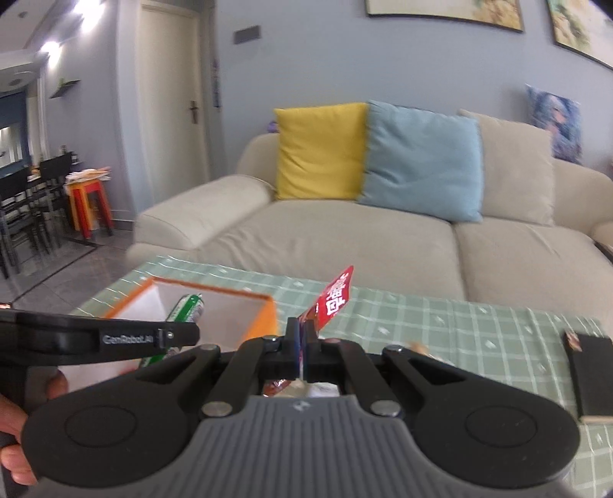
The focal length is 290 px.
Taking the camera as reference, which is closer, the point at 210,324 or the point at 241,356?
the point at 241,356

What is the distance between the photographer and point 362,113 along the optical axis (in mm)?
975

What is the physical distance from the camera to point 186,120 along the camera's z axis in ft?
8.101

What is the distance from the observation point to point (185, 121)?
8.062 feet

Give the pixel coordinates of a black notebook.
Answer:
[590,368]

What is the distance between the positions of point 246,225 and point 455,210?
2.225 feet

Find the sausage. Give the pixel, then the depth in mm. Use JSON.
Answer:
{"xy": [188, 310], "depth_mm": 216}

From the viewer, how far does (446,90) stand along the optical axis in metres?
1.017

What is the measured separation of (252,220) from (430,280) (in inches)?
23.70

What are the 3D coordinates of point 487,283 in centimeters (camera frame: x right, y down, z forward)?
(41.1, 5.6, 54.0)

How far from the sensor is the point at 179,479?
34mm

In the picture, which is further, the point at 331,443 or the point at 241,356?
the point at 241,356

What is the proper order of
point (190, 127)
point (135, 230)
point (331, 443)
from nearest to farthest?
point (331, 443), point (135, 230), point (190, 127)

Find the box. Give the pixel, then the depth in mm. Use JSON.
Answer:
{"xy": [264, 318], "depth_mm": 329}

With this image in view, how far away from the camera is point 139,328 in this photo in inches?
5.01

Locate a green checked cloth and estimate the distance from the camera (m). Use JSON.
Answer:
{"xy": [460, 318], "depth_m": 0.452}

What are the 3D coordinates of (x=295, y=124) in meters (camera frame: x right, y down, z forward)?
(-0.026, -0.540, 1.076)

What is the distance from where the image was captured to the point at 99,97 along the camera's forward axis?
1.745 m

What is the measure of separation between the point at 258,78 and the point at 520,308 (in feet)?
5.035

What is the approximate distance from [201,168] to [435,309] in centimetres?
287.6

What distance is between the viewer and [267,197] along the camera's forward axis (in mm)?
1200
